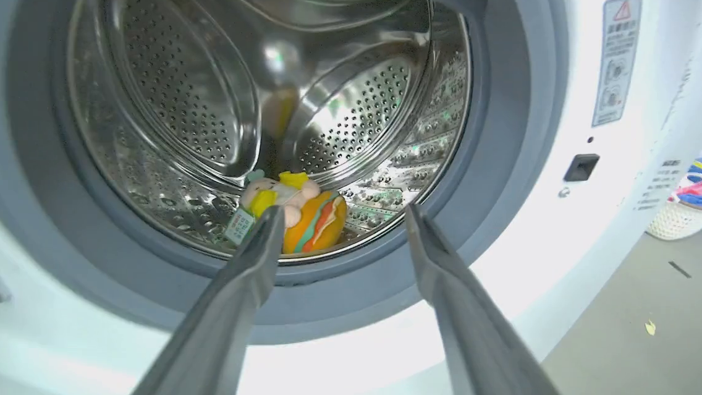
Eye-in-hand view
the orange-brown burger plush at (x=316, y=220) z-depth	44.1 centimetres
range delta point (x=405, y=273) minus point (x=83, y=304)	7.7 centimetres
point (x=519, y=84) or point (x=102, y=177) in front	Point (x=519, y=84)
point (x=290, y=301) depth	28.1 centimetres
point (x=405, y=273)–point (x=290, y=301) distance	11.0 centimetres
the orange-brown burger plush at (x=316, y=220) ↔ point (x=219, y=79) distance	27.8 centimetres
